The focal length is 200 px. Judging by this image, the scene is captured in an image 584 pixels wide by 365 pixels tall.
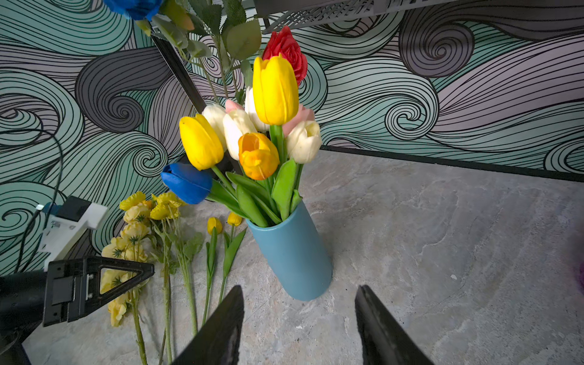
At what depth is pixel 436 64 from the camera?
415mm

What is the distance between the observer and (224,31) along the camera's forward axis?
28.6cm

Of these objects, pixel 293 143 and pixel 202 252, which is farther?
pixel 202 252

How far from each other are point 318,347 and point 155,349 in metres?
0.312

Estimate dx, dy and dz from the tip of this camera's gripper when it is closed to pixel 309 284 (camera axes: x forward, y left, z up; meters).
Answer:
(0.242, -0.020, -0.108)

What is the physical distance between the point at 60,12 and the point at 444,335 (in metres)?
0.941

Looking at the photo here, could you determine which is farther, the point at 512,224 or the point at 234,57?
the point at 512,224

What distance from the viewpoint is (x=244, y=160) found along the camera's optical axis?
156 millimetres

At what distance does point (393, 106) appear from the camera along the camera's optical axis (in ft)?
1.667

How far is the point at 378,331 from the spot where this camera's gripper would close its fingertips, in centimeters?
3.7

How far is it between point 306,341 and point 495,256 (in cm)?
35.1

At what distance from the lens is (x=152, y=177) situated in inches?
26.42

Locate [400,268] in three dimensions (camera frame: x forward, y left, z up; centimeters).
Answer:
(37.8, -19.0, -15.1)

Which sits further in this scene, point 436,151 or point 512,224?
point 436,151

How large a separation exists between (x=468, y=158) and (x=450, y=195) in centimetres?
13.6

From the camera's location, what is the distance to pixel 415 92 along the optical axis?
46.6cm

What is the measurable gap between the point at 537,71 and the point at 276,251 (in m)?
0.526

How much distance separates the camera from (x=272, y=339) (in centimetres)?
35.4

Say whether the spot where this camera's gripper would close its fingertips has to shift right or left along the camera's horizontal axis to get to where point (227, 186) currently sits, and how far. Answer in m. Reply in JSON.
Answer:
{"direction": "left", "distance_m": 0.072}

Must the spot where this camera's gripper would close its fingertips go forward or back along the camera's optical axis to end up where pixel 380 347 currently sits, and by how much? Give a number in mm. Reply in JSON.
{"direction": "back", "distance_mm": 25}

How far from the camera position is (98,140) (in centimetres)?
54.1

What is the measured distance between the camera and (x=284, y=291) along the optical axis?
0.400 meters

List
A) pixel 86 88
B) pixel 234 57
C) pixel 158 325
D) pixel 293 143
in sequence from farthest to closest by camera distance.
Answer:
pixel 86 88, pixel 158 325, pixel 234 57, pixel 293 143

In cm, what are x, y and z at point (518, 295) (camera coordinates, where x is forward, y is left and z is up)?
(31.5, -34.1, -16.5)

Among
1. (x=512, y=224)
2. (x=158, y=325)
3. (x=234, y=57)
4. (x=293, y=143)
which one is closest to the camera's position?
(x=293, y=143)

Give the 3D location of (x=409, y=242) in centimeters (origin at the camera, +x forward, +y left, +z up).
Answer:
(40.5, -22.2, -11.3)

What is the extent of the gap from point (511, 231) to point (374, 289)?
0.886 ft
